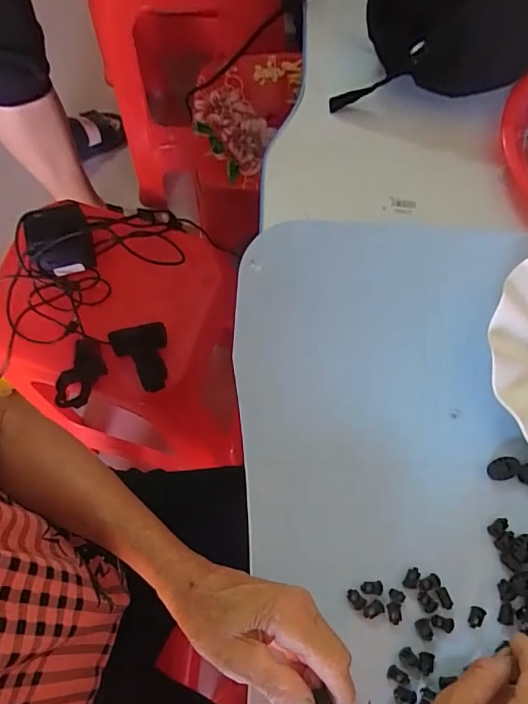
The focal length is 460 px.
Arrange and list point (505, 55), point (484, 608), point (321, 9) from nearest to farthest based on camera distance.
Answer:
point (484, 608) < point (505, 55) < point (321, 9)

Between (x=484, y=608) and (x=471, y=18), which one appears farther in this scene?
(x=471, y=18)

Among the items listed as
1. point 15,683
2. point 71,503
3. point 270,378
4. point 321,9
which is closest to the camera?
point 15,683

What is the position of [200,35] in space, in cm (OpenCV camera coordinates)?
(-15.3, -74.8, 149.5)

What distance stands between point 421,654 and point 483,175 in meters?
0.47

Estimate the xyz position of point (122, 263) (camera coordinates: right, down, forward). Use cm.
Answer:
(-19.2, -9.3, 70.6)

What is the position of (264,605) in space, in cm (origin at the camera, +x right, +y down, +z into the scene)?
(0.0, 15.6, 24.3)

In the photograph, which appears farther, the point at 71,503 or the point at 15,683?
the point at 71,503

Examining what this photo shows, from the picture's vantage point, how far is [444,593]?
286 millimetres

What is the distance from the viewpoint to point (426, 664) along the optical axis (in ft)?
0.87

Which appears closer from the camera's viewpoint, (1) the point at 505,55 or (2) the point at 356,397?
(2) the point at 356,397

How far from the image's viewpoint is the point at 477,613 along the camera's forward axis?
0.28m

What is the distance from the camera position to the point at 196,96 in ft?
3.01

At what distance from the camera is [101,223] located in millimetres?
709

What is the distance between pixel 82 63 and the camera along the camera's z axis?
1742mm

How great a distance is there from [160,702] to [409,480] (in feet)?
1.22

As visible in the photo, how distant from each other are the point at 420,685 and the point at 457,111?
1.835 ft

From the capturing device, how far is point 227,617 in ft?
0.79

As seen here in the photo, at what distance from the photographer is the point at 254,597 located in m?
0.25

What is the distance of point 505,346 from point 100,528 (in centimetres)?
33.0

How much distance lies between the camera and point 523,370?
1.135 feet

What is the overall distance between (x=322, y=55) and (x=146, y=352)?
407 millimetres

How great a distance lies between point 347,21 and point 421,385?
1.470 ft
